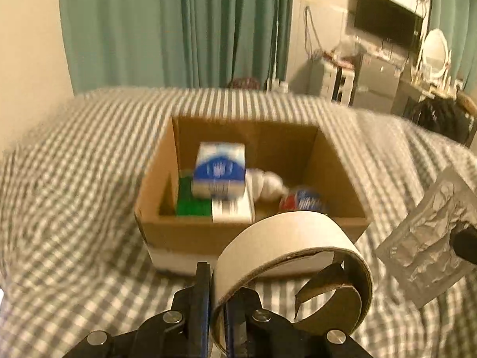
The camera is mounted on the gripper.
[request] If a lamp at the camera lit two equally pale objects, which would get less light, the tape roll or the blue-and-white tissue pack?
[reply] the blue-and-white tissue pack
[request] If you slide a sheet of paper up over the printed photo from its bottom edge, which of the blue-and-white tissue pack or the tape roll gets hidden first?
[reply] the tape roll
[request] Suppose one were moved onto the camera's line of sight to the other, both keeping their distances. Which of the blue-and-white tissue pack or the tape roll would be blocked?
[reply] the blue-and-white tissue pack
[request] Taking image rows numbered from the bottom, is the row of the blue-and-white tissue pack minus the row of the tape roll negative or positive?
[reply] positive
